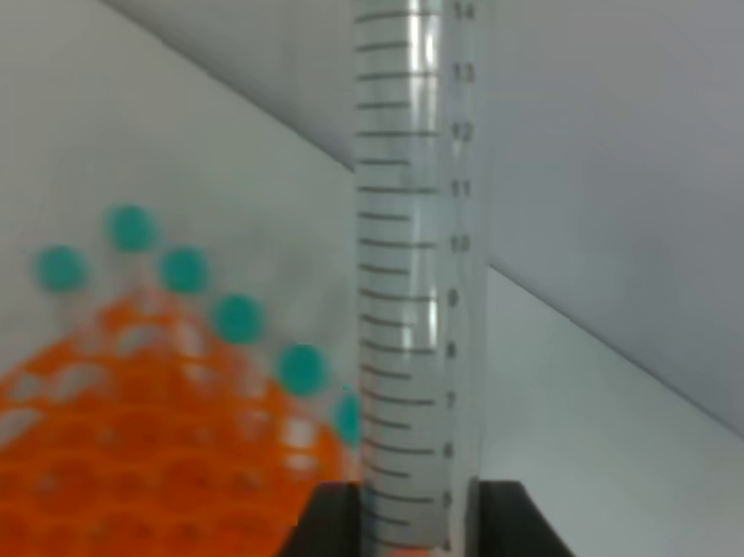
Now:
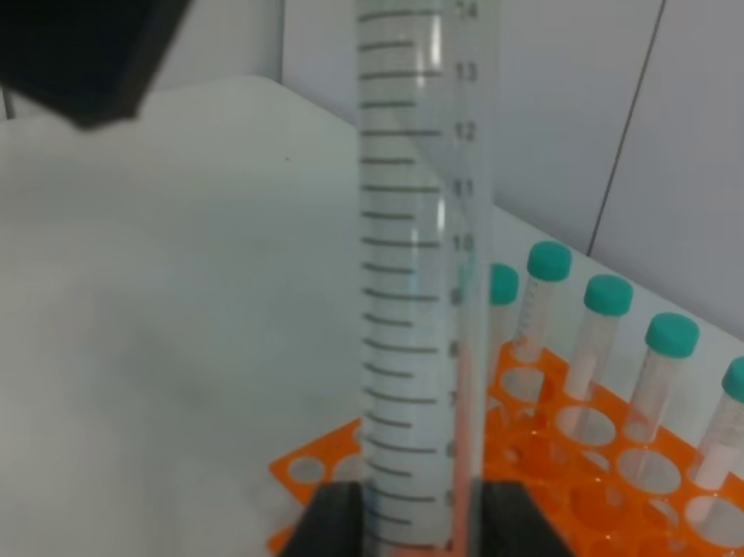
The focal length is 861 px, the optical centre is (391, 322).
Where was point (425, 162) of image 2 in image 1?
moved
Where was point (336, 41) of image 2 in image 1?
out of view
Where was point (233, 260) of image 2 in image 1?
out of view
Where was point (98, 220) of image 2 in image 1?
out of view
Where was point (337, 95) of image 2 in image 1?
out of view
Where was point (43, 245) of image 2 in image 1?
out of view
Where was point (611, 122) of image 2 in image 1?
out of view
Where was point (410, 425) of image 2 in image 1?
moved
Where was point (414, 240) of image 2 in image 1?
moved
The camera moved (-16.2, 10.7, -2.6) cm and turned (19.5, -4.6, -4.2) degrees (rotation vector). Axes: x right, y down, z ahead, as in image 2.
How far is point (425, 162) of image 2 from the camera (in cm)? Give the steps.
In image 1: it moved, so can't triangulate
Depth ≈ 9.5 cm
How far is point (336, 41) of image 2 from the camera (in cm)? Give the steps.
In image 1: out of view, so can't triangulate
Depth ≈ 80.1 cm
